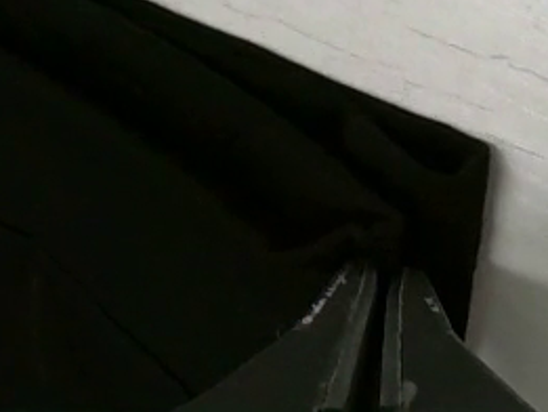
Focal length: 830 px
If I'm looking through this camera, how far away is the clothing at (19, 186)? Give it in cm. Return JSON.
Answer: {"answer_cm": 24.6}
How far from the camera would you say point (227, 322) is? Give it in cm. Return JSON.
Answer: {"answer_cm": 20.3}
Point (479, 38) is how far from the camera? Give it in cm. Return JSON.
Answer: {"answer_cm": 14.7}
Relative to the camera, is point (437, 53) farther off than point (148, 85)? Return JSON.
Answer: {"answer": false}
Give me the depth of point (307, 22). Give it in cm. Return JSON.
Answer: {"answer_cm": 17.3}
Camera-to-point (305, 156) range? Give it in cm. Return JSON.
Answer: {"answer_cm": 17.8}
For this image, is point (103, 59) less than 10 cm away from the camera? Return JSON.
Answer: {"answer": false}
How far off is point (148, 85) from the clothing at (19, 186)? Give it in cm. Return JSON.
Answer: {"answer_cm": 6.1}
